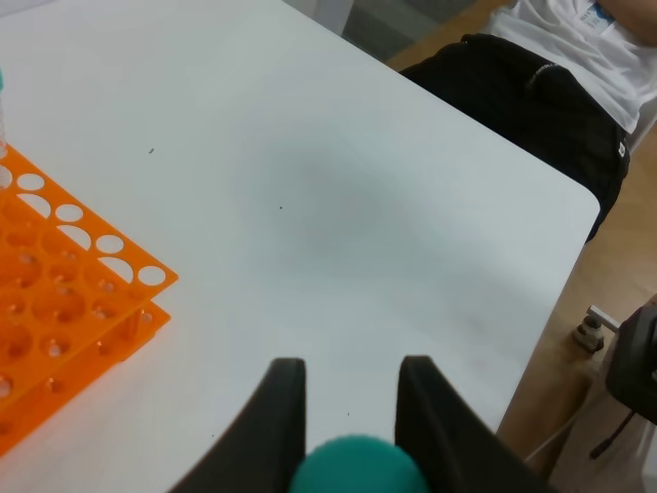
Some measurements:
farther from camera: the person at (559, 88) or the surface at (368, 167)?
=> It's the person at (559, 88).
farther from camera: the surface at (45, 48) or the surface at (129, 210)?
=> It's the surface at (45, 48).
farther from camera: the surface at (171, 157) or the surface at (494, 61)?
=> It's the surface at (494, 61).
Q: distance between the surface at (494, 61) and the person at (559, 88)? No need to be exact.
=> Approximately 112 millimeters.
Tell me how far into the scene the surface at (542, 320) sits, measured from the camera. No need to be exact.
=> Somewhere near 529 millimeters.
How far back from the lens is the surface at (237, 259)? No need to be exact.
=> I'd estimate 475 millimeters.
